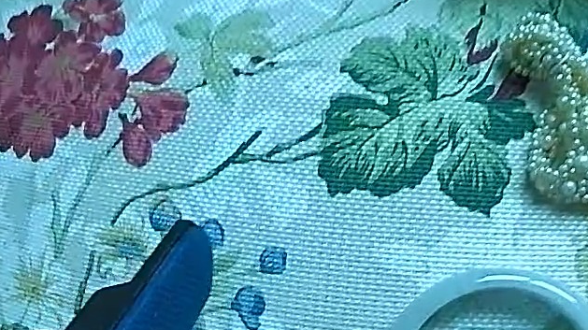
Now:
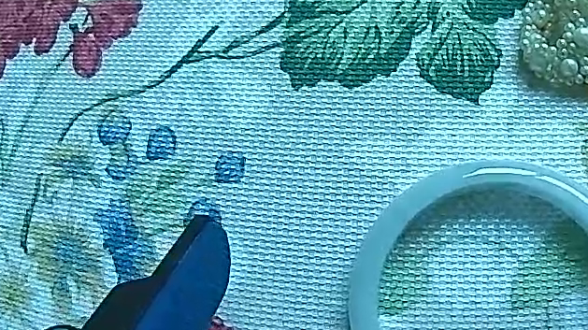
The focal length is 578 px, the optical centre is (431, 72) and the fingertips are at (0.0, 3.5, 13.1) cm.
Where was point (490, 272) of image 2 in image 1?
out of view
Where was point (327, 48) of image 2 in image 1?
[360, 159]
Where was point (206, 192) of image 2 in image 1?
[251, 280]
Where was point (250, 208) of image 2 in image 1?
[291, 297]
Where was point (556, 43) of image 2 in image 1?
[559, 167]
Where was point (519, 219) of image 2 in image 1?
[519, 315]
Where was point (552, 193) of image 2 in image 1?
[548, 295]
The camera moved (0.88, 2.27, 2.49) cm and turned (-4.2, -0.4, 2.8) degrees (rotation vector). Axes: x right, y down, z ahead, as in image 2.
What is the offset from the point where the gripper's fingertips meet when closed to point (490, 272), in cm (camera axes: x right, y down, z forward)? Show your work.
Same point in image 1: out of view, so can't triangulate
Depth ≈ 13.5 cm
Right of the camera ≈ 1.4 cm
Down from the camera ≈ 4.9 cm
From the fingertips = (right, down, depth) - fingertips = (1.4, 4.9, 13.5) - (0.0, 3.5, 13.1) = (1.4, 1.4, 0.4) cm
Between the fingers? maybe
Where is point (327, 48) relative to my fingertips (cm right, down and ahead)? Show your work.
Same point in image 1: (360, 159)
Lens distortion: small
Corrected for the turn = (360, 159) rotated by (4.2, 0.4, -2.8) degrees = (368, 119)
Shift in y = 119 - 48 = 71 px
Pixels from centre = 119 - 72 = 47 px
Depth = (focal length * move down - pixels from centre * move ahead) / shift = (578 * 2.27 - 47 * 2.49) / 71 = (1312.06 - 117.03) / 71 = 1195.03 / 71 = 16.8 cm
Right of the camera = (x - centre x) * depth / focal length = (327 - 431) * 16.8 / 578 = -3.0 cm
Down from the camera = (y - centre y) * depth / focal length = (48 - 72) * 16.8 / 578 = -0.7 cm
From the fingertips = (right, down, depth) - fingertips = (-3.0, -0.7, 16.8) - (0.0, 3.5, 13.1) = (-3.0, -4.2, 3.7) cm
Between the fingers? no
